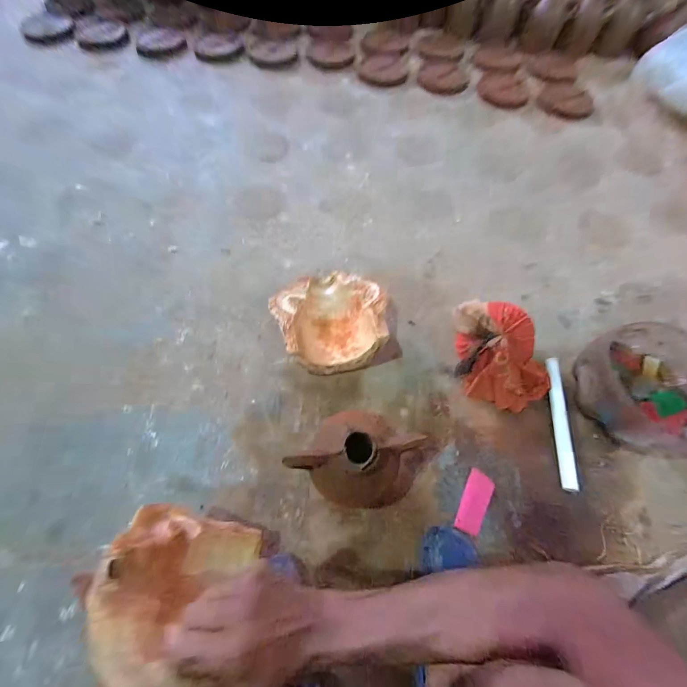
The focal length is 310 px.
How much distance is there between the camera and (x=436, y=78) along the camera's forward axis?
3.758 ft

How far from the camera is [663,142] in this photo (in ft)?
3.678

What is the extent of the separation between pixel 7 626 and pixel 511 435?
0.884 metres

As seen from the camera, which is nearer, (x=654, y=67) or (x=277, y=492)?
(x=277, y=492)

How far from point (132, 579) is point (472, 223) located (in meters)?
0.995

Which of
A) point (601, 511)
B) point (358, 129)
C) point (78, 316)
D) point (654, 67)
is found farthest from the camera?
point (654, 67)

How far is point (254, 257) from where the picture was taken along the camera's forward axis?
797 millimetres

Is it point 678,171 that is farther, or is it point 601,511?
point 678,171

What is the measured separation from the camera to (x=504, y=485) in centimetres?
58.0

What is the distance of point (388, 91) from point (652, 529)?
4.610ft

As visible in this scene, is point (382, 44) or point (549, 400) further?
point (382, 44)

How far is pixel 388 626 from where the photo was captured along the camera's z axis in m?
0.285

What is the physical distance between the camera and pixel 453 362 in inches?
27.64

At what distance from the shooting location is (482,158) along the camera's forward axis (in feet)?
3.293

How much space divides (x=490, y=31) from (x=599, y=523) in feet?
5.827

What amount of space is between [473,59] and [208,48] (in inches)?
42.86

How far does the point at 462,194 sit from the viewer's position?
917mm

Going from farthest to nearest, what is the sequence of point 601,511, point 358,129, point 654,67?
1. point 654,67
2. point 358,129
3. point 601,511

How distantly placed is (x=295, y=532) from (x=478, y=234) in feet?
2.771

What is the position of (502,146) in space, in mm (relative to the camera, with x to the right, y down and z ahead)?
(531, -654, 1030)

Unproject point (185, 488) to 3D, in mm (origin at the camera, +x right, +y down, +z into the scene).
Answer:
(-289, 265, 567)

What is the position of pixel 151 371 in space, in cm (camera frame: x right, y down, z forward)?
(-40.7, 6.0, 65.5)

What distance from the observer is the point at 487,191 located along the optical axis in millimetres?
920
